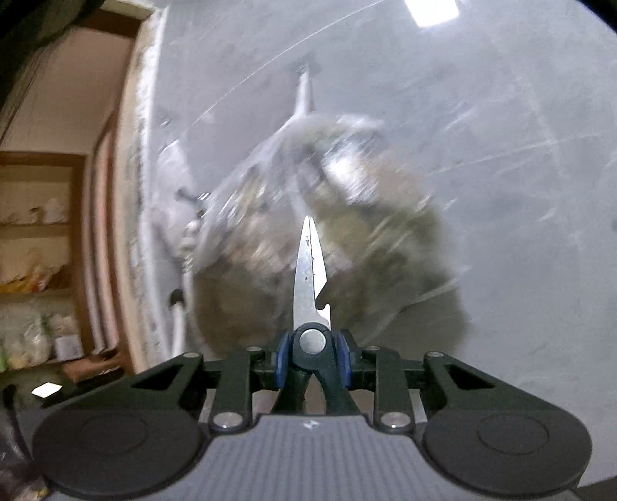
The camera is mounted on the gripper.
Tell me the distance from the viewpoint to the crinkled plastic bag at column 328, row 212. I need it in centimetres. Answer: 21.4 centimetres.
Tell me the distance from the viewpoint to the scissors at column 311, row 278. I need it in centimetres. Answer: 14.9 centimetres.
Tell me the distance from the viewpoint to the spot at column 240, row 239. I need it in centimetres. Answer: 22.6 centimetres.
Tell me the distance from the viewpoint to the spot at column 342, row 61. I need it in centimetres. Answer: 33.6 centimetres.
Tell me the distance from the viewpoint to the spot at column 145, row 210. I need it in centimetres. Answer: 48.8 centimetres.
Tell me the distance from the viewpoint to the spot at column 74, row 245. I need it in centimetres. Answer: 128.0 centimetres.
